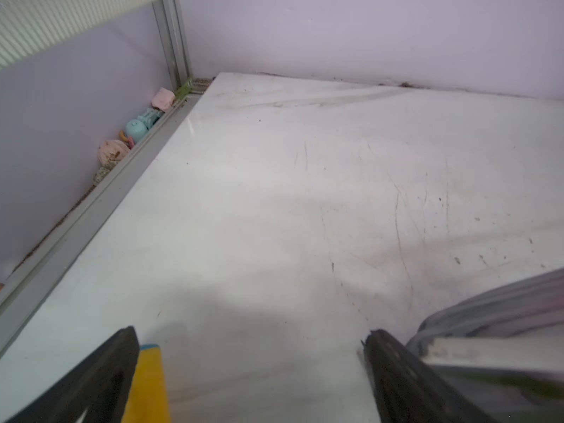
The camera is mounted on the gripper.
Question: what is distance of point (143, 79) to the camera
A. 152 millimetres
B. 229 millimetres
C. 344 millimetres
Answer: C

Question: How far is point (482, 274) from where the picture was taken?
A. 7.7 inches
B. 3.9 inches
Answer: A

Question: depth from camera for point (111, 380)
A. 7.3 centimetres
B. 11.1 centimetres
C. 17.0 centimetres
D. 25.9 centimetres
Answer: A

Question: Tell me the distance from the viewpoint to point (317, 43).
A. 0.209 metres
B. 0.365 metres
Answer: B

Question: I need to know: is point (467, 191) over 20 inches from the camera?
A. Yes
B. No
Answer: B

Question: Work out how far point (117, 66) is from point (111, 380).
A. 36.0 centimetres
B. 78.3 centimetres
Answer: A

